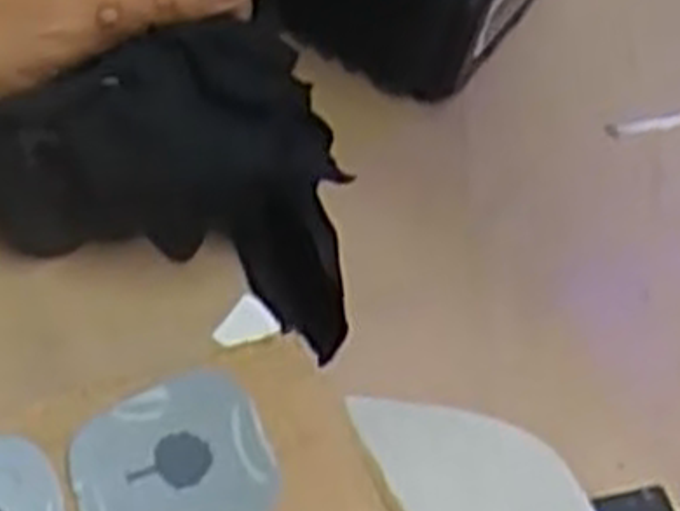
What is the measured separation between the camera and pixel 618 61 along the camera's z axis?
44.2cm

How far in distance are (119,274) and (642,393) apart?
141mm

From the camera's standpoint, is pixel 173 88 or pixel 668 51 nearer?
pixel 173 88

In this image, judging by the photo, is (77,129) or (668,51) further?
(668,51)

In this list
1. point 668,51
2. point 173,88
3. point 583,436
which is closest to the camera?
point 173,88

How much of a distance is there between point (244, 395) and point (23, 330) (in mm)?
94

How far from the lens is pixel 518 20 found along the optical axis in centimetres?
44.1

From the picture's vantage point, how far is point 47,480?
25.5cm

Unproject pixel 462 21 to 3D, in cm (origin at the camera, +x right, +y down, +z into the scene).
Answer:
(3.6, -6.8, 39.3)

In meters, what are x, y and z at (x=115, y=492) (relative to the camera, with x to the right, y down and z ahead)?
(-0.043, 0.046, 0.257)

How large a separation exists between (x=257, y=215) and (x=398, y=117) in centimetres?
8.2

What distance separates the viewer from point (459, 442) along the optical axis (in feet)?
0.929

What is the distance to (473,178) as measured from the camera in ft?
1.319

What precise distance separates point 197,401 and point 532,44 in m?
0.218

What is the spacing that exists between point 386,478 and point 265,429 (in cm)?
2.6

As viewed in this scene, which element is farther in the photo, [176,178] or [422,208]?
[422,208]

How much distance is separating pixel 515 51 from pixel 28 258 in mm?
177

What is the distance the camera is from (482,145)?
1.356 ft

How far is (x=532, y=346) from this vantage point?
1.218 feet

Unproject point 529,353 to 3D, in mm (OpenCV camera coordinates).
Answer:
(50, 26, 369)

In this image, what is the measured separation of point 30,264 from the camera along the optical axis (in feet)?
1.153

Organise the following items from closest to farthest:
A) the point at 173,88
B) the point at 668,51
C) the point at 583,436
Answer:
1. the point at 173,88
2. the point at 583,436
3. the point at 668,51

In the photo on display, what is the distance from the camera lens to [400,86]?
0.417 meters
